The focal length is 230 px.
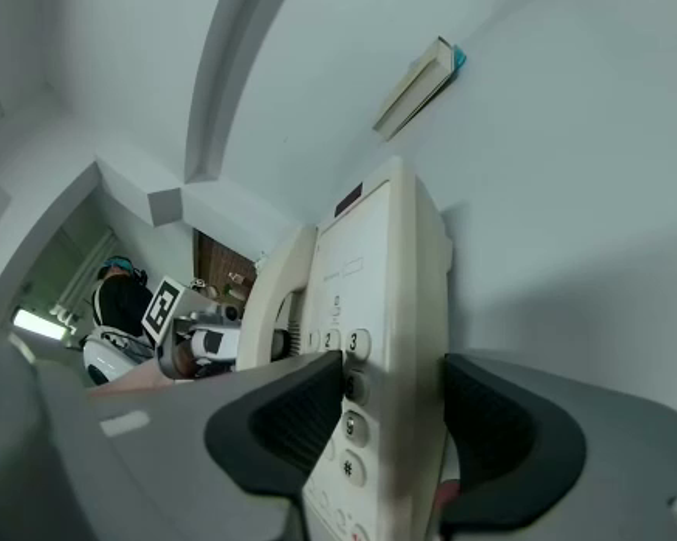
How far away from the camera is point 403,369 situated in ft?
0.282

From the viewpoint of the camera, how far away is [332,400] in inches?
3.84

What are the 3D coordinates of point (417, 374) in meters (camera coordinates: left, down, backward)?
(-0.029, 0.042, -0.086)

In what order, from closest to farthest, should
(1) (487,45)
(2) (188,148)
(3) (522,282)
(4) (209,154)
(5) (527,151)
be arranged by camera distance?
(3) (522,282) < (5) (527,151) < (1) (487,45) < (2) (188,148) < (4) (209,154)

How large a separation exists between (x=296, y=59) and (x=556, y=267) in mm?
1014

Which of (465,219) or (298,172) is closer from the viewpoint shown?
(465,219)

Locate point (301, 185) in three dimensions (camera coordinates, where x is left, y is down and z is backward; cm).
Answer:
(20.5, -43.9, -119.8)

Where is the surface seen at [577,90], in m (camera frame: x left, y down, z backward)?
(-0.159, -0.125, -0.080)

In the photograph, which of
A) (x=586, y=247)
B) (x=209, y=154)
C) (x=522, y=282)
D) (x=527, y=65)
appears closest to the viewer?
(x=586, y=247)

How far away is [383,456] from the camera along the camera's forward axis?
3.13 inches

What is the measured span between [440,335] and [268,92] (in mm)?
1110

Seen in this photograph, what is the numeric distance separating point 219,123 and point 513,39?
127.7 cm

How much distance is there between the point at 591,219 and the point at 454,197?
11.3 cm

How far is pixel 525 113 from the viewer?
0.123m

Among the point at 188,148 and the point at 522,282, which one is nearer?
the point at 522,282

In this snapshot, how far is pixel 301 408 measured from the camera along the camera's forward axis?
76 mm

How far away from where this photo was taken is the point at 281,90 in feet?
2.640

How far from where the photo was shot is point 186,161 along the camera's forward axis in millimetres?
1149

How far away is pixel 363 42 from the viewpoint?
1.848 ft

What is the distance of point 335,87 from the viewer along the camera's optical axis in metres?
0.726

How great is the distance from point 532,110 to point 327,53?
2.730 ft

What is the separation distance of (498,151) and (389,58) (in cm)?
73.7

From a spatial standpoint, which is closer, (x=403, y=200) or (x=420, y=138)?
(x=403, y=200)
